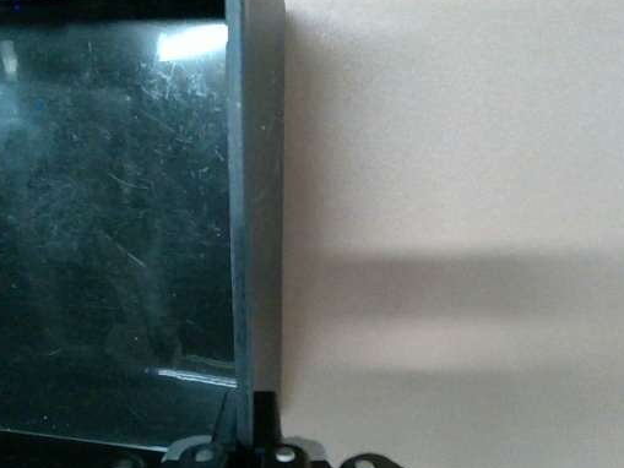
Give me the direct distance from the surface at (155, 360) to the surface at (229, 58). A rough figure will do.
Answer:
186 mm.
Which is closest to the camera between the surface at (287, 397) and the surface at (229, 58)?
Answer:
The surface at (229, 58).
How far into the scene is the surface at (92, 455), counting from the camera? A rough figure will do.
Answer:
237 mm.
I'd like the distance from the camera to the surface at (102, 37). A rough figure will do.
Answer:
208 mm.
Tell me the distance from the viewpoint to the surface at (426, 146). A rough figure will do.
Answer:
220 mm.
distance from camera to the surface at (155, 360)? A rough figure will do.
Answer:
244 mm.
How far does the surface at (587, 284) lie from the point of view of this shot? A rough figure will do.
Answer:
221 mm.
